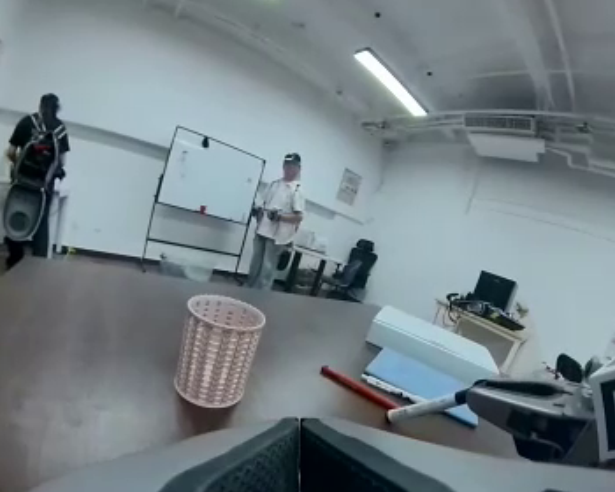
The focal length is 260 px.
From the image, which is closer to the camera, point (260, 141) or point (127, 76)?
point (127, 76)

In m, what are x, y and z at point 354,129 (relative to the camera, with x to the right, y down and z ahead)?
(0.771, -1.956, 4.313)

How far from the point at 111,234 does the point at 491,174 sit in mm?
5017

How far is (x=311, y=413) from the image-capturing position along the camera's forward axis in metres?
0.275

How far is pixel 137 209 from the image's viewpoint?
2.729m

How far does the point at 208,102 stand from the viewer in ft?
9.628

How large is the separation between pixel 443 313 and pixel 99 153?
4.150 metres

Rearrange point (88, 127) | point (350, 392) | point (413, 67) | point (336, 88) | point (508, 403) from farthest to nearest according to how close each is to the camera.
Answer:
point (336, 88) → point (413, 67) → point (88, 127) → point (350, 392) → point (508, 403)

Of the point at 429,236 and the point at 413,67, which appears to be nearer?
the point at 413,67

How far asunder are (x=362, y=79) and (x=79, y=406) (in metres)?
4.241

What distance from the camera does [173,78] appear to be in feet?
8.650

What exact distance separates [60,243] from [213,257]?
1.810 metres

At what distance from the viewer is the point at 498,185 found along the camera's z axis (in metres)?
3.366

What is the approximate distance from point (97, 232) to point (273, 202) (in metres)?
2.003

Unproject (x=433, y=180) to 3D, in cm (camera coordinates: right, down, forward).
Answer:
(202.8, -110.9, 412.7)

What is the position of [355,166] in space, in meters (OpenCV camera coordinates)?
(0.818, -1.371, 4.484)

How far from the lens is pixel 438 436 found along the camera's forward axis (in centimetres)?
28.9

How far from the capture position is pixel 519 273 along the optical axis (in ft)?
9.549

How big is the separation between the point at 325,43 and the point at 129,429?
386.7 cm

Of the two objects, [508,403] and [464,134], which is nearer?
[508,403]

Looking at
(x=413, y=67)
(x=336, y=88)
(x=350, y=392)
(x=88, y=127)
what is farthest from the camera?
(x=336, y=88)

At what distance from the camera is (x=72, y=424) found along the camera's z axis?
14.1 centimetres

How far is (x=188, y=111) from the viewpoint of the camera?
2830 millimetres
